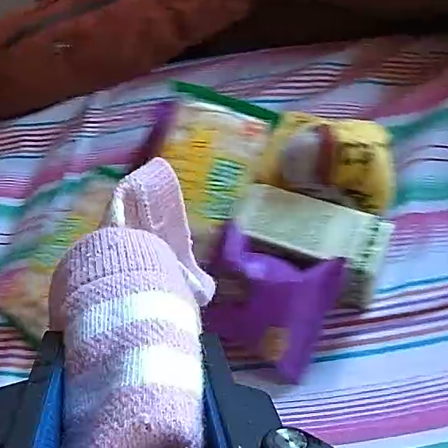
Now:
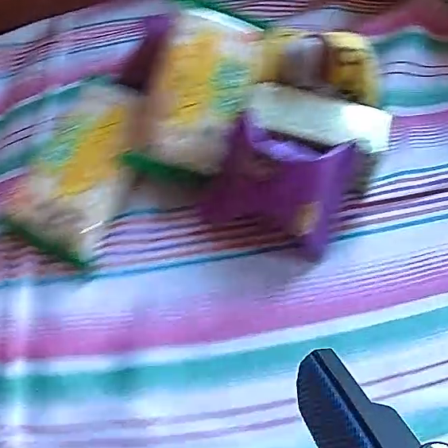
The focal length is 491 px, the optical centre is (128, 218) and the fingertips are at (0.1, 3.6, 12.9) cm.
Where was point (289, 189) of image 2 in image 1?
[264, 311]
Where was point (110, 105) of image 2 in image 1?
[101, 205]
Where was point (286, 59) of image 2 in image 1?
[285, 157]
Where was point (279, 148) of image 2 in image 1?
[255, 267]
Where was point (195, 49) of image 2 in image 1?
[191, 146]
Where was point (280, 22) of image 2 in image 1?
[302, 103]
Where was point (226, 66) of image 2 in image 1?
[224, 164]
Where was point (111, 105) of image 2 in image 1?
[103, 205]
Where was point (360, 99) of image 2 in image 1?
[368, 201]
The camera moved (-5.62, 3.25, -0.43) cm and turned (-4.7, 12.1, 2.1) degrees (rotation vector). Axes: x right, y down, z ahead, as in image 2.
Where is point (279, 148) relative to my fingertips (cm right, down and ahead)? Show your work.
Match in image 1: (255, 267)
Lens distortion: small
With the camera's turn undone = (255, 267) rotated by (4.7, -12.1, -2.1) degrees = (149, 223)
Shift in x = 149 - 279 = -130 px
Pixels from centre = 149 - 128 = 21 px
Depth = (focal length * move right - pixels from centre * move ahead) / shift = (491 * (-5.62) - 21 * (-0.43)) / (-130) = (-2759.42 - (-9.03)) / (-130) = -2750.39 / (-130) = 21.2 cm
Right of the camera: about 6.8 cm
Down from the camera: about -3.1 cm
Offset = (right, down, depth) - fingertips = (6.8, -3.1, 21.2) - (0.1, 3.6, 12.9) = (6.7, -6.7, 8.3) cm
Between the fingers? no
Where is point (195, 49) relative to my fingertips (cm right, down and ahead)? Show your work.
Match in image 1: (191, 146)
Lens distortion: small
With the camera's turn undone = (191, 146) rotated by (4.7, -12.1, -2.1) degrees = (84, 104)
Shift in x = 84 - 195 = -111 px
Pixels from centre = 84 - 128 = -44 px
Depth = (focal length * move right - pixels from centre * move ahead) / shift = (491 * (-5.62) - (-44) * (-0.43)) / (-111) = (-2759.42 - 18.92) / (-111) = -2778.34 / (-111) = 25.0 cm
Right of the camera: about 3.6 cm
Down from the camera: about -9.1 cm
Offset = (right, down, depth) - fingertips = (3.6, -9.1, 25.0) - (0.1, 3.6, 12.9) = (3.5, -12.7, 12.1) cm
Between the fingers? no
